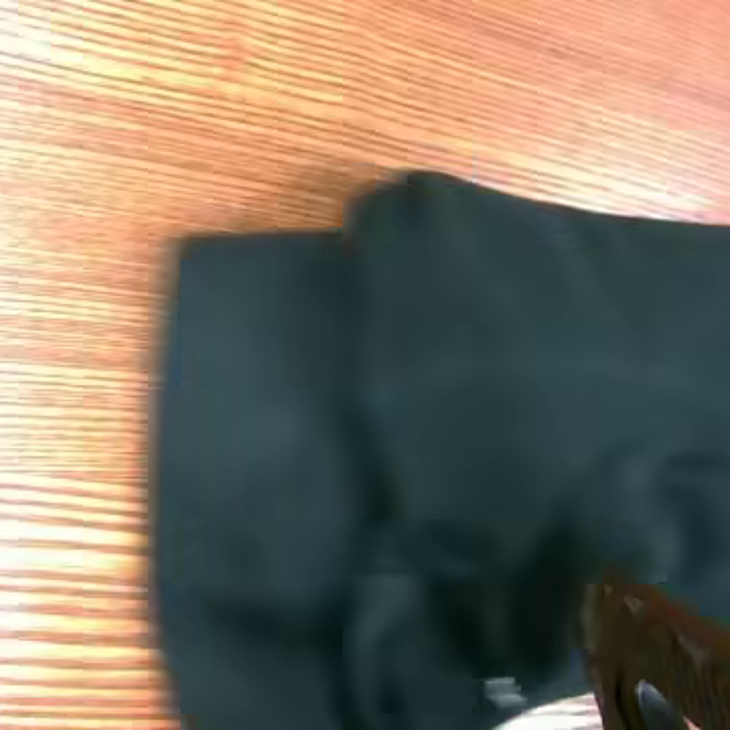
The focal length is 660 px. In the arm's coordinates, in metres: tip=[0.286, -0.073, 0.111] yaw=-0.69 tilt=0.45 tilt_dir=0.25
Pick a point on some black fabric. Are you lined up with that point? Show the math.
Black fabric: pixel (509, 394)
Going straight down, the gripper lands at: (171, 433)
Offset right in the image ≈ 0.129 m
Offset up in the image ≈ 0.009 m
Image right, in the arm's axes = (cos(yaw), sin(yaw)) = (cos(-0.69), sin(-0.69)) = (0.771, -0.637)
Image up, in the arm's axes = (-sin(yaw), cos(yaw)) = (0.637, 0.771)
Move = offset right × image right + offset up × image up = 0.129 × (0.771, -0.637) + 0.009 × (0.637, 0.771) = (0.105, -0.075) m
Target = tip + move = (0.286, -0.073) + (0.105, -0.075) = (0.391, -0.148) m
Length of the move = √(0.105² + (-0.075)²) = 0.129 m
Lined up (within 0.02 m)? 0.129 ≥ 0.02, so no
